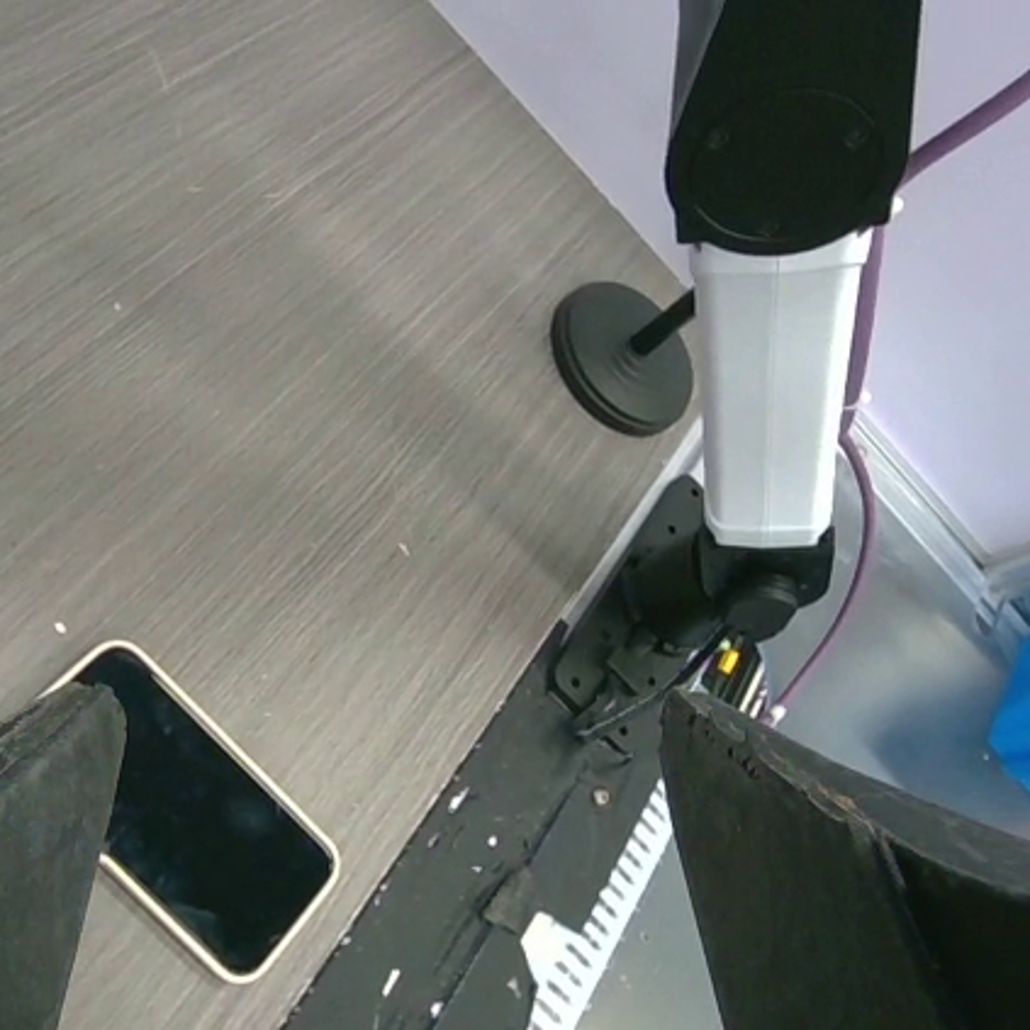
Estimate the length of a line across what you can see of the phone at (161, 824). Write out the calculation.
Actual span ≈ 7.6 cm
Edges: (111, 875), (239, 748)
Span in pixels = √((239 − 111)² + (875 − 748)²) = 180 px
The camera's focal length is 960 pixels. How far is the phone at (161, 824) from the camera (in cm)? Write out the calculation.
Depth = focal length × actual span ÷ span in pixels = 960 × 7.6 ÷ 180 = 40.5 cm
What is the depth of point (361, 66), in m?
0.626
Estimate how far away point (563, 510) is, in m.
0.587
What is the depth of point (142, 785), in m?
0.409
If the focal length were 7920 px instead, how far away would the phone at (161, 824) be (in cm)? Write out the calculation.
Depth = focal length × actual span ÷ span in pixels = 7920 × 7.6 ÷ 180 = 334.4 cm
